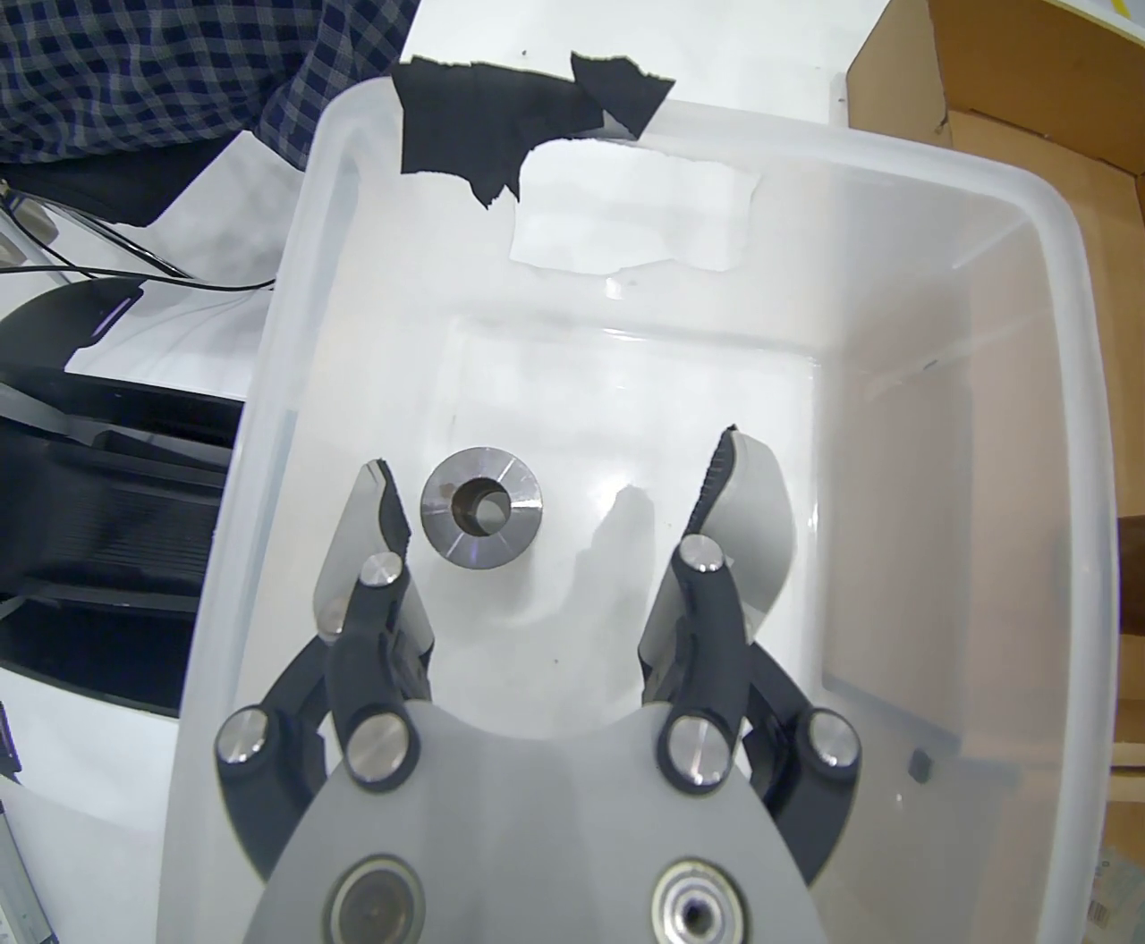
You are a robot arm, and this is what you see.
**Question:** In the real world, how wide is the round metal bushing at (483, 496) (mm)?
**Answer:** 37

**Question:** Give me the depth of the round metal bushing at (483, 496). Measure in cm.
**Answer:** 13.7

